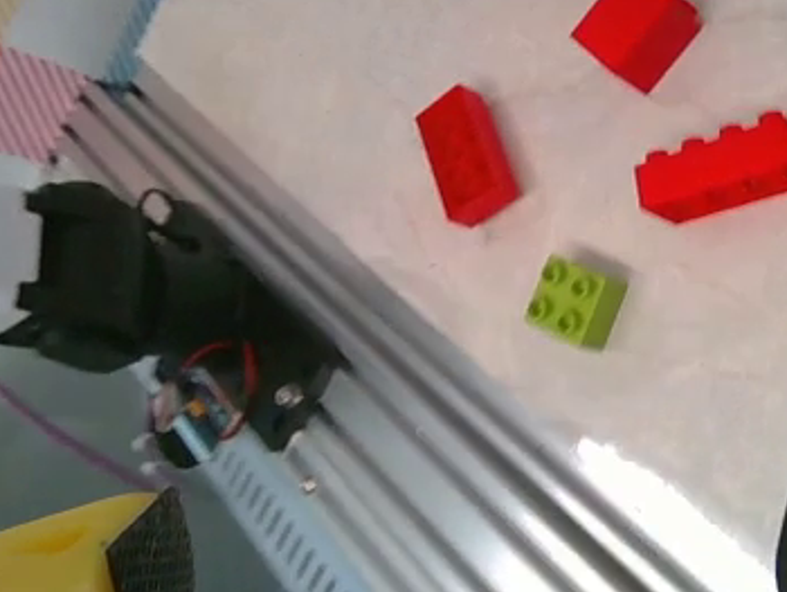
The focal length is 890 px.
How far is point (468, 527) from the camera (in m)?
0.40
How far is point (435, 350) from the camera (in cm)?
44.0
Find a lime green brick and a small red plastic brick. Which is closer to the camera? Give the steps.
Lime green brick: pixel (576, 302), depth ~ 37.1 cm
Small red plastic brick: pixel (466, 154), depth ~ 42.7 cm
Compare the depths: 37.1 < 42.7
Answer: lime green brick
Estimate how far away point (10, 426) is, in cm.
69.1
